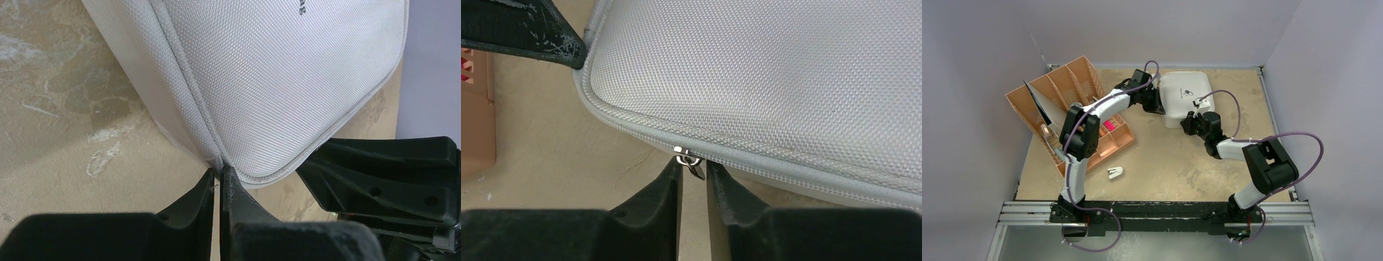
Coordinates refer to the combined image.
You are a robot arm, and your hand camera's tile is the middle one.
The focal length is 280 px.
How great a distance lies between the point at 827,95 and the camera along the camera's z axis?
0.103 meters

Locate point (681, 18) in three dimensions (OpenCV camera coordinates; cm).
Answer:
(-0.5, -5.4, 13.5)

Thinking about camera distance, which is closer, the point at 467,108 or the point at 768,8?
the point at 768,8

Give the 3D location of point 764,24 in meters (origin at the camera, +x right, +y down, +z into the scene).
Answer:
(0.032, -0.047, 0.121)

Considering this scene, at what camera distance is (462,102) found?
0.257 m

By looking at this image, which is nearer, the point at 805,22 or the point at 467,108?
the point at 805,22

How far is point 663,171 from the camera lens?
118mm

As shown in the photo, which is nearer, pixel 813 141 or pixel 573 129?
pixel 813 141

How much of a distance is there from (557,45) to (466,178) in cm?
22.0

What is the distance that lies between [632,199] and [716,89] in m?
0.056

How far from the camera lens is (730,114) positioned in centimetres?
11.2

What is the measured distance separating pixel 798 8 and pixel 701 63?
48 mm

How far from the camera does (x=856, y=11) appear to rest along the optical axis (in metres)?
0.111

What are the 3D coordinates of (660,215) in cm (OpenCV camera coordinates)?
(-0.8, 2.2, 7.2)

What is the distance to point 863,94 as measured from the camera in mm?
99

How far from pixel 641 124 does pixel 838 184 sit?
82 mm

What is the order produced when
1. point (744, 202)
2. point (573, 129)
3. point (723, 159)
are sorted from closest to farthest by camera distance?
point (744, 202) < point (723, 159) < point (573, 129)

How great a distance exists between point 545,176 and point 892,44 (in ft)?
0.860

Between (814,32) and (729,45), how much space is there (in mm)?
35

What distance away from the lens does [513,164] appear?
262 mm

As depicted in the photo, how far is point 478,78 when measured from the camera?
283 mm

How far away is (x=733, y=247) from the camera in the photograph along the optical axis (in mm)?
50

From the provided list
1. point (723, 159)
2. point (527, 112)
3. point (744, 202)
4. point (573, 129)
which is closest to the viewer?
point (744, 202)
